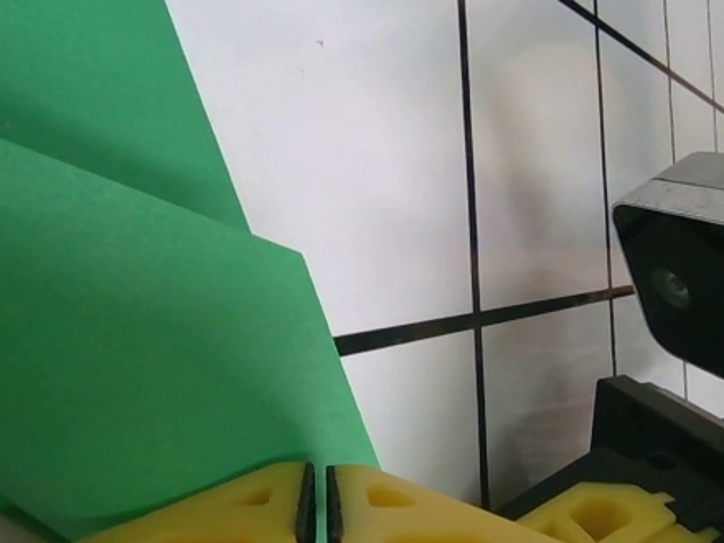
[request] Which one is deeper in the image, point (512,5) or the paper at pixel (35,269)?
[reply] Point (512,5)
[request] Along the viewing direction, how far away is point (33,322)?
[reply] 6.2 cm
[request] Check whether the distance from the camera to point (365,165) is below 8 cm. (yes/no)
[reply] No
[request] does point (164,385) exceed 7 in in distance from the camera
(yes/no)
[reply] No
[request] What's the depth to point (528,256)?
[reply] 19.2 cm
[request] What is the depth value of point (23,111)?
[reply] 7.0 cm
